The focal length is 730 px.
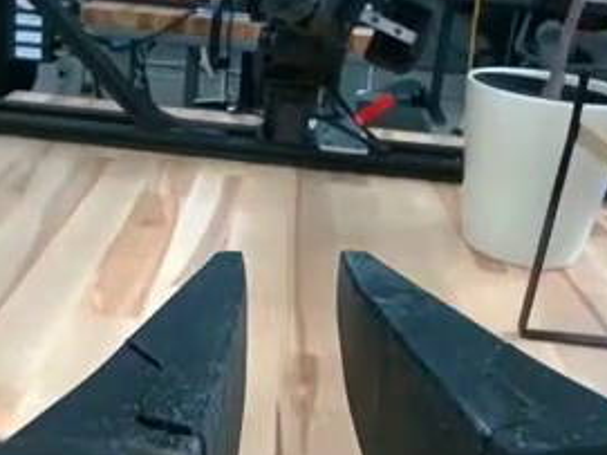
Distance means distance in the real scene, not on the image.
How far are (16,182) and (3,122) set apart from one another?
152mm

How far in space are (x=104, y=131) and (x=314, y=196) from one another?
242mm

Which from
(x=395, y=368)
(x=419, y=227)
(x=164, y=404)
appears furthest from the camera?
(x=419, y=227)

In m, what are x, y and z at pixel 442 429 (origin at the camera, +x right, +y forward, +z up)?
(0.013, 0.073, -0.019)

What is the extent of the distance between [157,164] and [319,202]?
0.168m

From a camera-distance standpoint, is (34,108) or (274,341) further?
(34,108)

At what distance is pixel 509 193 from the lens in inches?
22.76

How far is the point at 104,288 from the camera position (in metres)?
0.484

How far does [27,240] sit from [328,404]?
0.876ft

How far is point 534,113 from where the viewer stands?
0.543 metres

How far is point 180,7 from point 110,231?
1491mm

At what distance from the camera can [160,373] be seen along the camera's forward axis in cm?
6.9

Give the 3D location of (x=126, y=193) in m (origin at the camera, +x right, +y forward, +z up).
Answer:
(-0.158, 0.640, 0.030)

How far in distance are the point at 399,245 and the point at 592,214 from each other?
14.9 centimetres

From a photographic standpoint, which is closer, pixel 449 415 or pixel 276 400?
pixel 449 415

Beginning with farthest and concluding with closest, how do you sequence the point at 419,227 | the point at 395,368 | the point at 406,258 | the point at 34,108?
the point at 34,108 > the point at 419,227 > the point at 406,258 > the point at 395,368

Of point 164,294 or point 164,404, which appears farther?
point 164,294

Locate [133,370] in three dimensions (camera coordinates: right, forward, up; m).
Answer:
(-0.016, 0.069, -0.013)

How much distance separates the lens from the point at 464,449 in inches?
2.71

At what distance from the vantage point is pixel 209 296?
0.291 feet

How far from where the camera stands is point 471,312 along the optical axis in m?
0.523

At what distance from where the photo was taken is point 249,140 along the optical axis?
0.764m

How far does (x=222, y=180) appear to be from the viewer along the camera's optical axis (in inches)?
27.51
